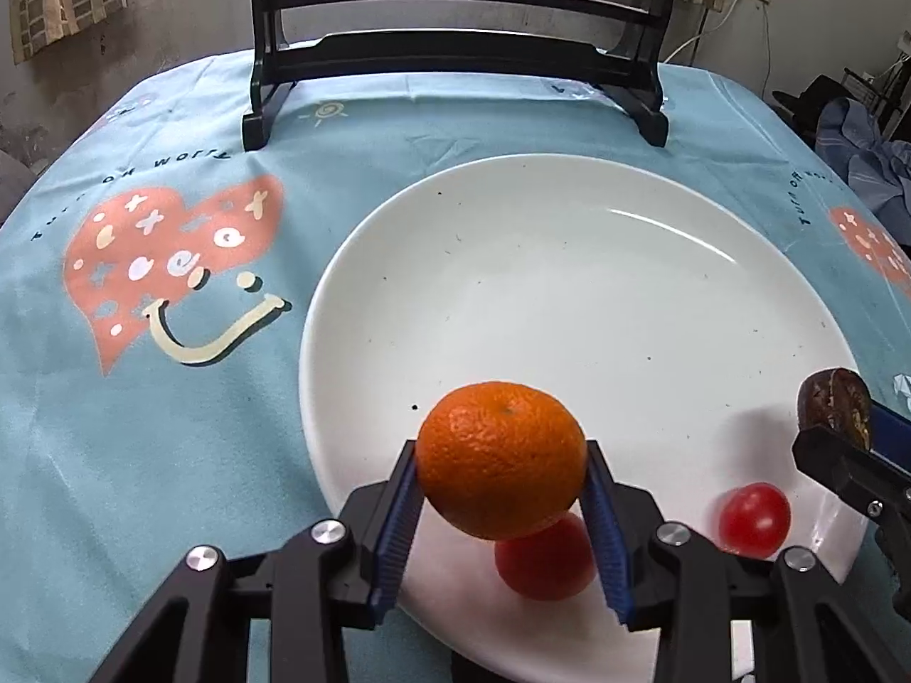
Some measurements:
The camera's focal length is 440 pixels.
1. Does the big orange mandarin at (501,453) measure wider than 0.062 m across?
no
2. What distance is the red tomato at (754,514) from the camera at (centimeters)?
Roughly 12.7 cm.
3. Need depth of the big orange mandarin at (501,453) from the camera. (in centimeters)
It's roughly 9.6 cm from the lens.
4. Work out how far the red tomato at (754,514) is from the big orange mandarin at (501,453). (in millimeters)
About 103 mm apart.
